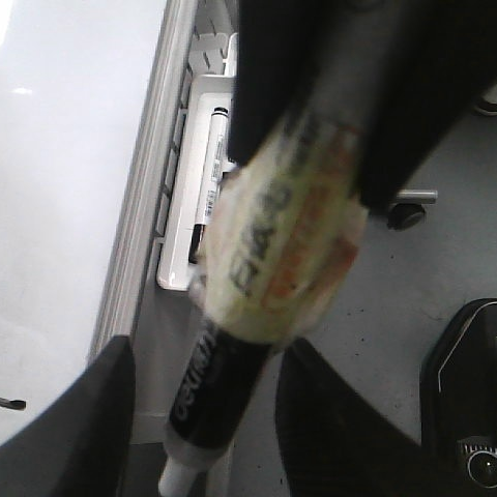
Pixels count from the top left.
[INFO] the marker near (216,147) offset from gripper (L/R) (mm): 14 to the right
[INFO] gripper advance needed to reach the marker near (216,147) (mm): 337
